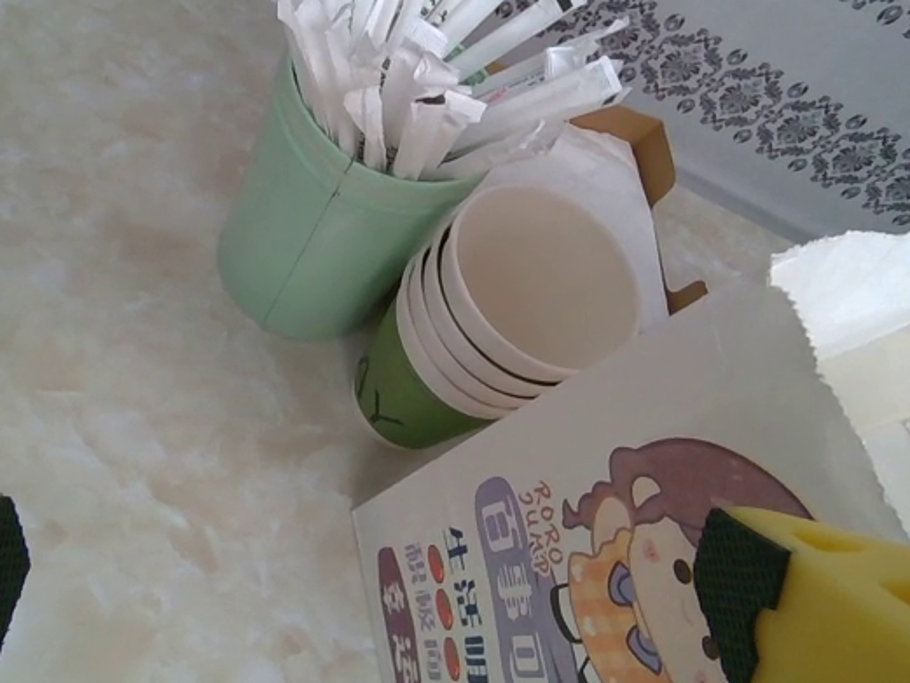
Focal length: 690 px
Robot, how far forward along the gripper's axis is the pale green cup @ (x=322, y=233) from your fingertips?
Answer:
About 0.22 m.
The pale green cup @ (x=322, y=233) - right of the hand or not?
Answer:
no
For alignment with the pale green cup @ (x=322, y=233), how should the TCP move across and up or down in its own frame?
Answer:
Left: 0.02 m, then down: 0.04 m.
